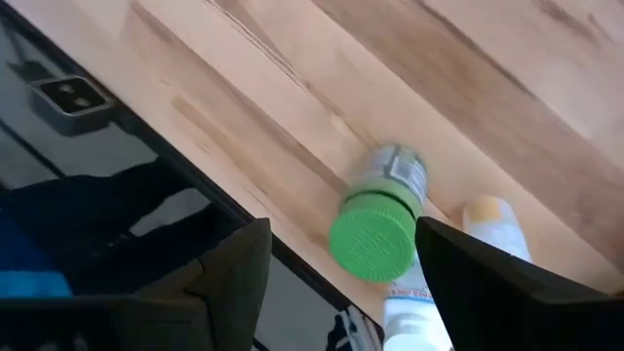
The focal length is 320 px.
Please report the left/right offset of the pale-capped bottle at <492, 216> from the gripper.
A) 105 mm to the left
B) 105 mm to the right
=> B)
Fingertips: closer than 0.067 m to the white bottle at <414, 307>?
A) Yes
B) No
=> B)
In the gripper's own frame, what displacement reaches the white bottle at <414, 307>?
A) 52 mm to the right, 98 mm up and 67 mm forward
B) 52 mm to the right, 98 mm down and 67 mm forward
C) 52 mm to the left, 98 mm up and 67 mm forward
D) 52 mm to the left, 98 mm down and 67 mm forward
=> B)
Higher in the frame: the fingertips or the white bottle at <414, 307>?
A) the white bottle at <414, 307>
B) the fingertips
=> B)
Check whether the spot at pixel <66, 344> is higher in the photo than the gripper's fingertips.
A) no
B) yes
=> A)
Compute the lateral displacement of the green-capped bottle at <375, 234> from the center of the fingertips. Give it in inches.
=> 0.7 in to the right
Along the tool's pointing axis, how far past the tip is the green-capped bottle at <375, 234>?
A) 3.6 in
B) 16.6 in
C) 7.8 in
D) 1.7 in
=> D)
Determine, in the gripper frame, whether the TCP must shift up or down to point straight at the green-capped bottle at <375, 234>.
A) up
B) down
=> B)
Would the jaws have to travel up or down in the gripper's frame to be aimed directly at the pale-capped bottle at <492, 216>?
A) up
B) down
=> B)
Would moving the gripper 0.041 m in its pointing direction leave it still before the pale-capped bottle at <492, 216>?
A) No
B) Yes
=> B)
